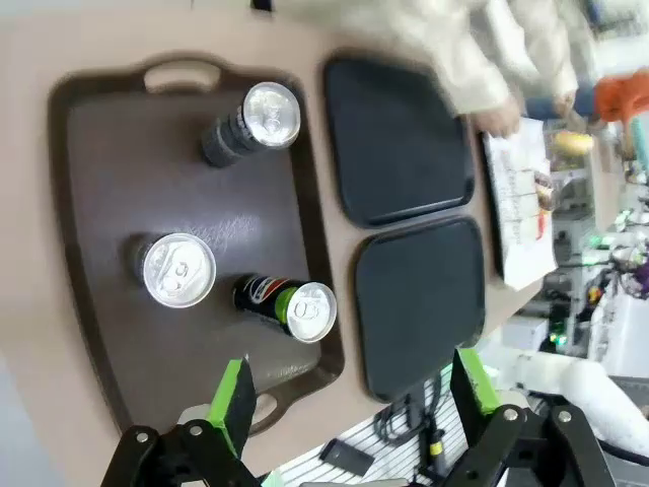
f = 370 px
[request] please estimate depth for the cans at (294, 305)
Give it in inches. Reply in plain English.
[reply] The camera is separated from the cans at (294, 305) by 12 inches.
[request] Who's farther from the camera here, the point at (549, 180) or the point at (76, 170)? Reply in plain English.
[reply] Of the point at (549, 180) and the point at (76, 170), the more remote from the camera is the point at (549, 180).
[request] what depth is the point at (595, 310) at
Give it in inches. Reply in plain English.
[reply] From the viewpoint of this photo, the point at (595, 310) is 85 inches away.
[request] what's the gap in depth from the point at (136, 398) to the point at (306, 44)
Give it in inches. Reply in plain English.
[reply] Seen from the camera, the point at (306, 44) lies further off than the point at (136, 398) by about 5 inches.
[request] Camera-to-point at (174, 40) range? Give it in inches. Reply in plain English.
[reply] From where the picture was taken, the point at (174, 40) is about 13 inches away.
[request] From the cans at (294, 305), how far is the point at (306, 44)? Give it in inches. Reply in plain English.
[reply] Straight-line distance, the cans at (294, 305) to the point at (306, 44): 14 inches.
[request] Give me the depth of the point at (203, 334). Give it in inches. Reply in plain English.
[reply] The estimated depth of the point at (203, 334) from the camera is 14 inches.
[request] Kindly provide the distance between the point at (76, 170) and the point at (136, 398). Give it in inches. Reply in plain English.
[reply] As the crow flies, the point at (76, 170) to the point at (136, 398) is 9 inches.
